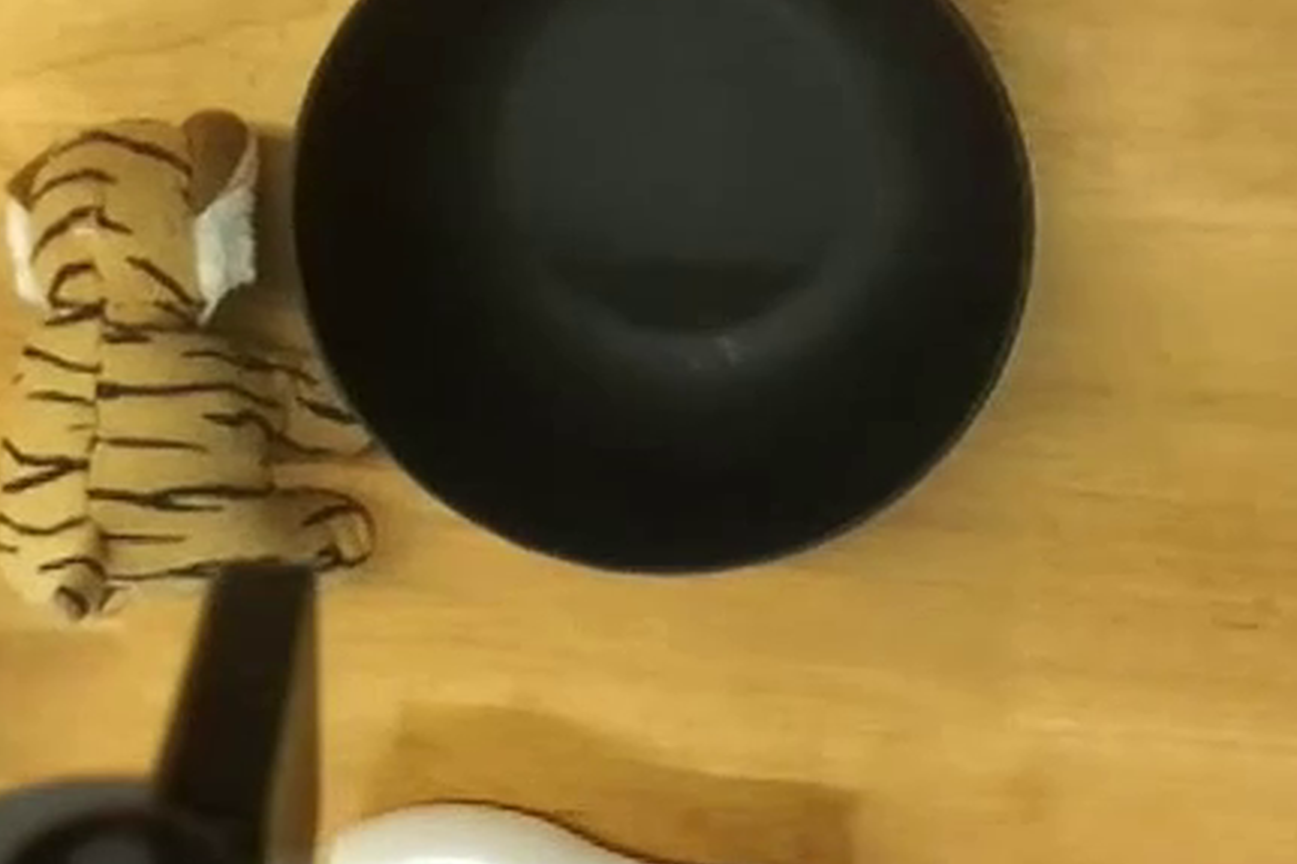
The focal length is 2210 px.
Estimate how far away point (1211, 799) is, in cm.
60.2
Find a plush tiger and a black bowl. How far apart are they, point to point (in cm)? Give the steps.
Plush tiger: at (167, 407), depth ≈ 54.0 cm
Black bowl: at (663, 167), depth ≈ 56.4 cm
Difference across the image ≈ 13.8 cm
Depth difference = 56.4 - 54.0 = 2.4 cm
Straight-line distance = sqrt(difference across the image^2 + depth difference^2) = sqrt(13.8^2 + 2.4^2) = 14.0 cm
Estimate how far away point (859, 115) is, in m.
0.55
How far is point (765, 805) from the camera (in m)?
0.63
